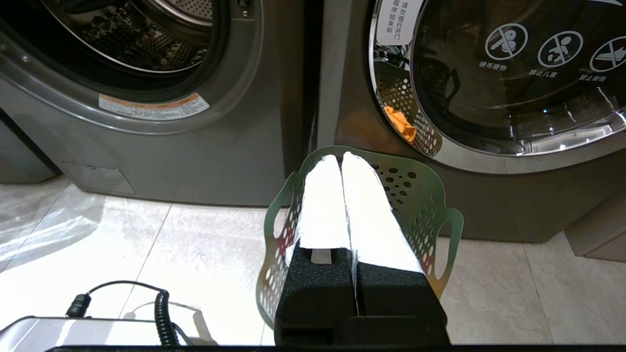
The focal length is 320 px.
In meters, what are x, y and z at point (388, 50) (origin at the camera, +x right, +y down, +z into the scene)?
(0.113, -0.194, 0.481)

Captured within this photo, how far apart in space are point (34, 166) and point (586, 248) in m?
1.563

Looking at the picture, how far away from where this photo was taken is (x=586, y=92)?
501 mm

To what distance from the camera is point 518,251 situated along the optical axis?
878mm

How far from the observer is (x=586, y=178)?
2.119 feet

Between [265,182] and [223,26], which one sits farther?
[265,182]

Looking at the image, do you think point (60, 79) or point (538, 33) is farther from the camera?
point (60, 79)

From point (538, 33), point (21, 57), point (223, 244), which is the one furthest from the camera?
point (223, 244)

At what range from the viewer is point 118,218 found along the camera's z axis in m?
0.897

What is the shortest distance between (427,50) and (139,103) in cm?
58.5

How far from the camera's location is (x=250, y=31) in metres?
0.544

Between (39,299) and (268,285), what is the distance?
62.9 centimetres

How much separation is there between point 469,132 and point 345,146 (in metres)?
0.240

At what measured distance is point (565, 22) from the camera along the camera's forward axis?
0.425 meters

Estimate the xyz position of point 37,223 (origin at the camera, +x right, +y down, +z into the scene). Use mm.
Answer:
(-772, 130, 874)

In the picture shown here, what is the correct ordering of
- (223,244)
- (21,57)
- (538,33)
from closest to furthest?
(538,33) → (21,57) → (223,244)

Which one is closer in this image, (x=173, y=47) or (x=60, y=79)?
(x=60, y=79)

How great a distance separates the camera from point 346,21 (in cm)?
47.0

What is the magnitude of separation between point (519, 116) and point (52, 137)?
1.010m

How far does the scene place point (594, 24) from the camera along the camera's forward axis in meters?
0.423

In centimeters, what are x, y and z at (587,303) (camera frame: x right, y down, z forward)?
(69.3, 32.0, 79.1)

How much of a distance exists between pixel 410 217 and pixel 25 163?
1.061 metres

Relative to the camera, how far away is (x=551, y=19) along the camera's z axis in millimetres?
425
